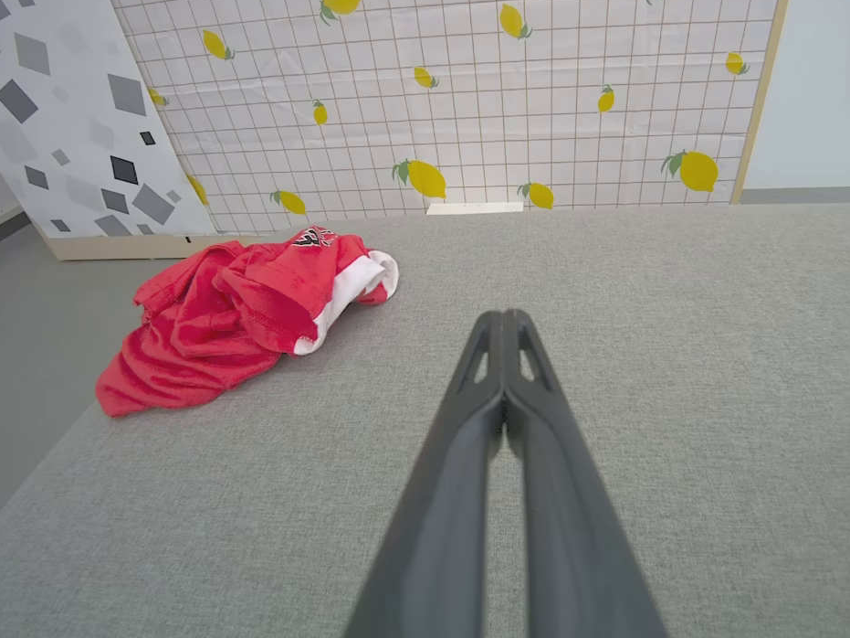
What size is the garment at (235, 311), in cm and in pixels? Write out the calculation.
Physical size ≈ 21.3 cm
Opposite edges: (99, 376), (367, 249)
Size in the image = sqrt((367 - 99)^2 + (376 - 249)^2) = 297 px
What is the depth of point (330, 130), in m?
0.952
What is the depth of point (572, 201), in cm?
100.0
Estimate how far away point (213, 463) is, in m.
0.267
